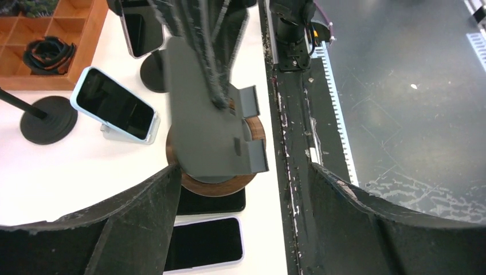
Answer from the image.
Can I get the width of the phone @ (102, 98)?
It's about 7.6 cm across.
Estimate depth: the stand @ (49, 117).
About 51.6 cm.
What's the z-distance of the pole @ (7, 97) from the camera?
Its depth is about 43.7 cm.
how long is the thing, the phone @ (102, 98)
Somewhere around 16.2 cm.
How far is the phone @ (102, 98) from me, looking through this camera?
The camera is 39.6 cm from the phone @ (102, 98).
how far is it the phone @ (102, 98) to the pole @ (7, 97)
That's roughly 19.7 cm.
